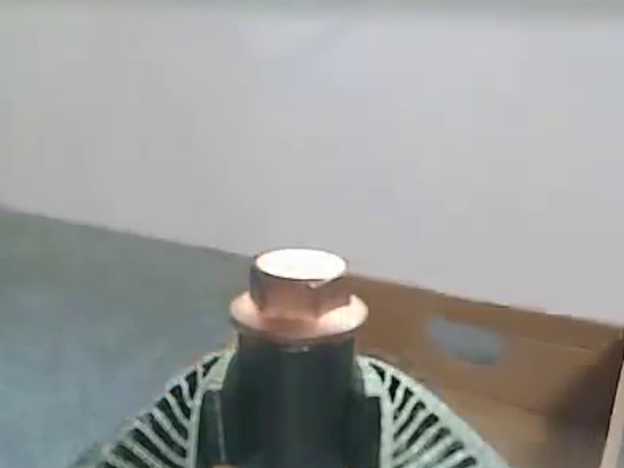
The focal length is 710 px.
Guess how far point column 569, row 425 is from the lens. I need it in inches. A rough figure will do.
roughly 16 inches
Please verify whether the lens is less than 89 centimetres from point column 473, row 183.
yes
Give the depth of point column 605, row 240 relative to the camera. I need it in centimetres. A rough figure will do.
roughly 45 centimetres
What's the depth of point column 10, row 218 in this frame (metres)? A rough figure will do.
roughly 0.78 metres
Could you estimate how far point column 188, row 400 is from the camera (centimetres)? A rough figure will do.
roughly 11 centimetres
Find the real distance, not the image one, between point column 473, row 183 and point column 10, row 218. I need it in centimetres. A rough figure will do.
roughly 51 centimetres
